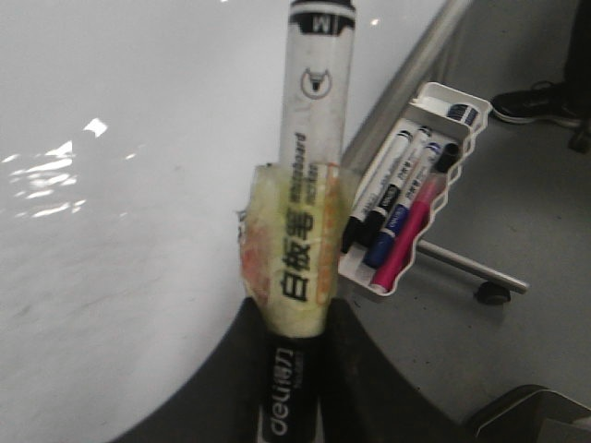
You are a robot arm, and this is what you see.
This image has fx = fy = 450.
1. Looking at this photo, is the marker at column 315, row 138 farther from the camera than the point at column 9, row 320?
No
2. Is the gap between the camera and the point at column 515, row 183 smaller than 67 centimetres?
No
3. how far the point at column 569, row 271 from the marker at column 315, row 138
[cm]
The distance is about 129.6 centimetres.
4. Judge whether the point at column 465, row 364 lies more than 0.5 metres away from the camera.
Yes
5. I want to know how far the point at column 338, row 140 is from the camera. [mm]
Close to 93 millimetres.
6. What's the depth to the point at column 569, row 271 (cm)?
Somewhere near 117.1 centimetres.
